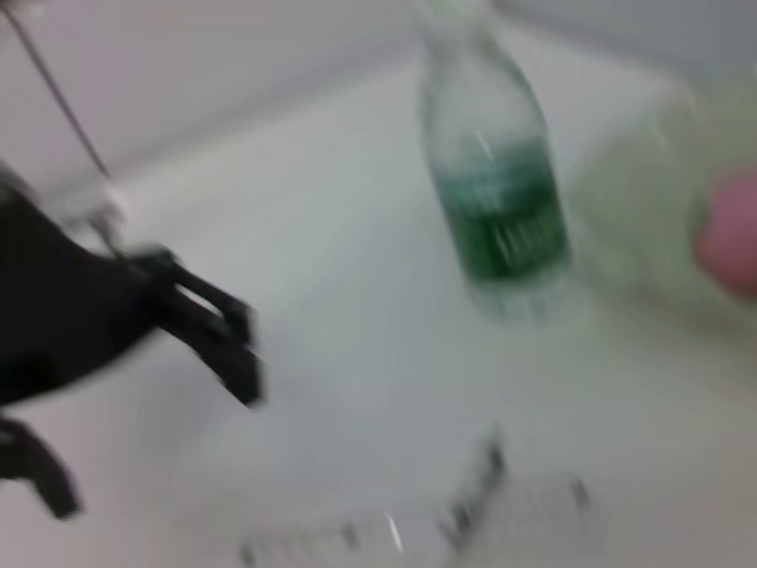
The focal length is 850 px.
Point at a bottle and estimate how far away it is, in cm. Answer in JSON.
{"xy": [487, 151], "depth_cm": 39.3}
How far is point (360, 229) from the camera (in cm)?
58.2
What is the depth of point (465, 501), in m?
0.369
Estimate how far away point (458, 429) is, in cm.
40.6
